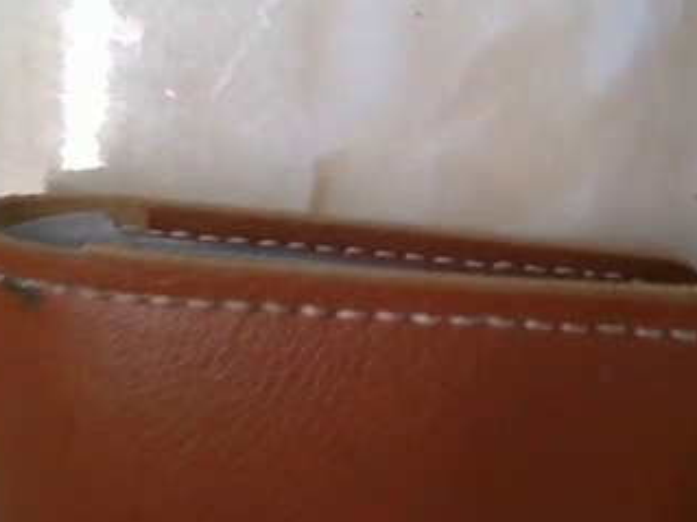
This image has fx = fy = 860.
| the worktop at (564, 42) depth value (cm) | 8.4 |
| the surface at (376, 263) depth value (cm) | 8.6 |
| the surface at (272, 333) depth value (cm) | 6.8 |
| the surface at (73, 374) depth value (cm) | 7.1 |
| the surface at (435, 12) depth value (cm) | 8.5 |
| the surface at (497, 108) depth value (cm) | 8.6 |
